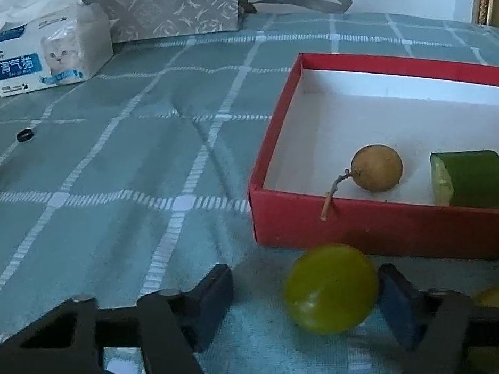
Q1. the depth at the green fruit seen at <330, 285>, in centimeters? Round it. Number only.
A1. 13

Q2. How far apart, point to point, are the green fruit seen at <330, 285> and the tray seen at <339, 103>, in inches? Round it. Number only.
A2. 8

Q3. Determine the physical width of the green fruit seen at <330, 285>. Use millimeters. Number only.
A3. 34

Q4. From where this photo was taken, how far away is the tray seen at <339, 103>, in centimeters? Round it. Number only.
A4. 31

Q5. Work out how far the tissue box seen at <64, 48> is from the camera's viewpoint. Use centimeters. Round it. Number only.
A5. 35

